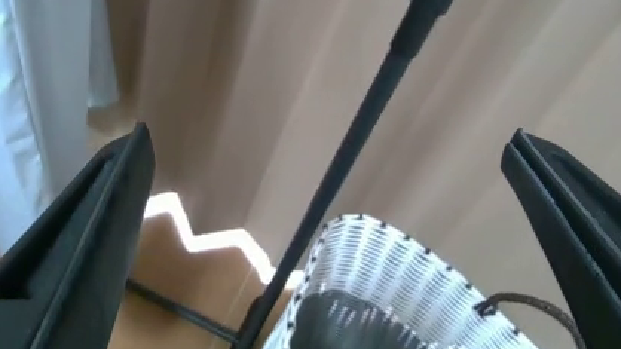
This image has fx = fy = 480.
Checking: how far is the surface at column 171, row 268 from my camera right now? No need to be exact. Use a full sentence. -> The surface at column 171, row 268 appears at a camera distance of 93 cm.
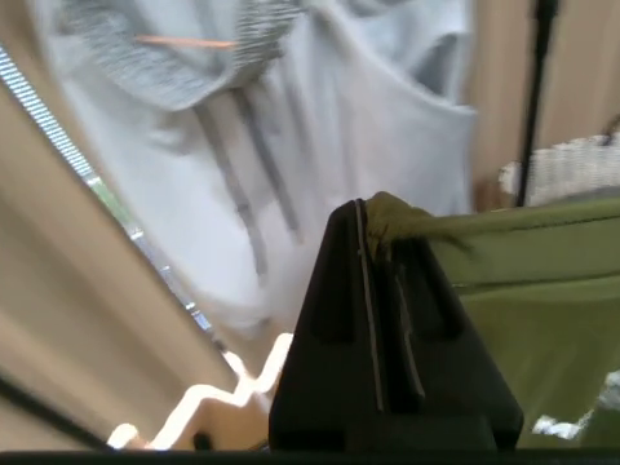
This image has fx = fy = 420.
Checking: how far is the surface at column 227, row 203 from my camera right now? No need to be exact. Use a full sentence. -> The surface at column 227, row 203 appears at a camera distance of 50 cm.
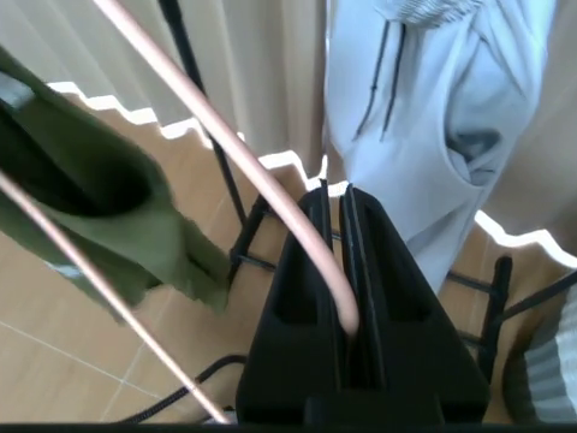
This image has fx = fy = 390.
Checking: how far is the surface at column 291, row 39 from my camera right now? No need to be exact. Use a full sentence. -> The surface at column 291, row 39 appears at a camera distance of 77 cm.
